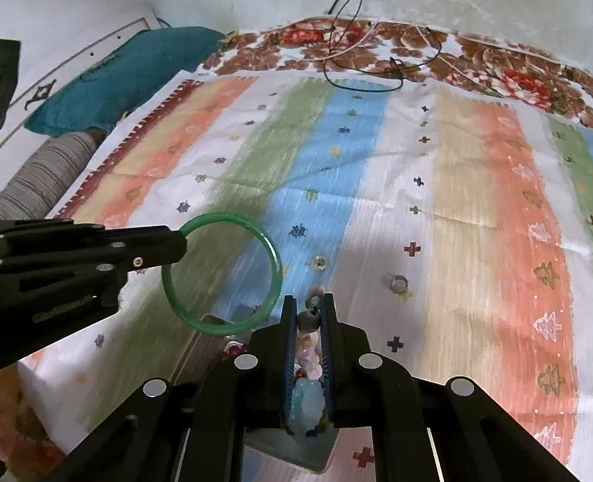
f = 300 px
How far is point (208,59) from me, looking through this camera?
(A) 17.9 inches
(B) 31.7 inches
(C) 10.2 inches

B

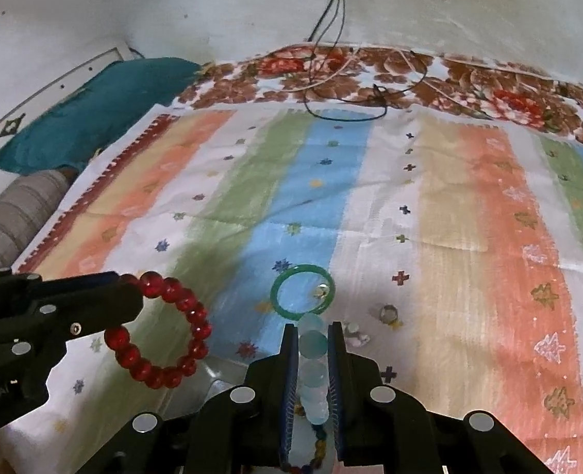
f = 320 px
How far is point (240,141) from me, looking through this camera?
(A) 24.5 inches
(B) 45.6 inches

A

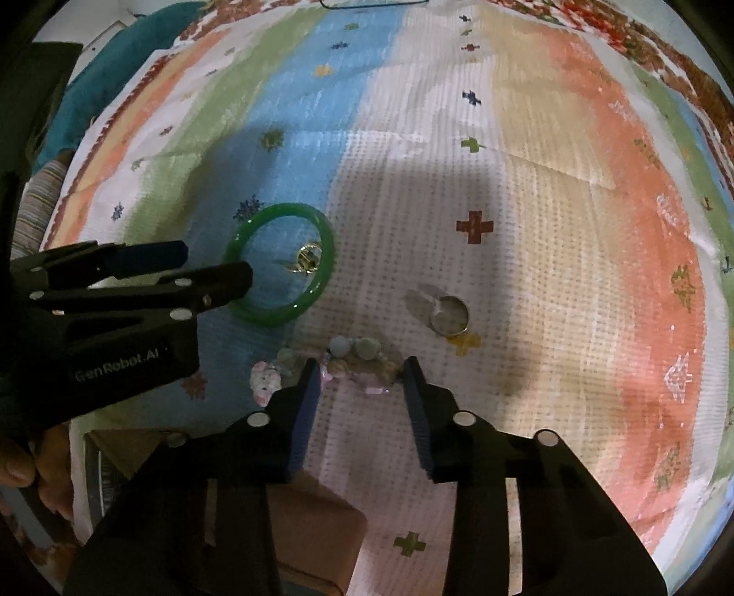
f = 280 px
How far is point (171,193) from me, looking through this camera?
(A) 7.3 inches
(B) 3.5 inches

A

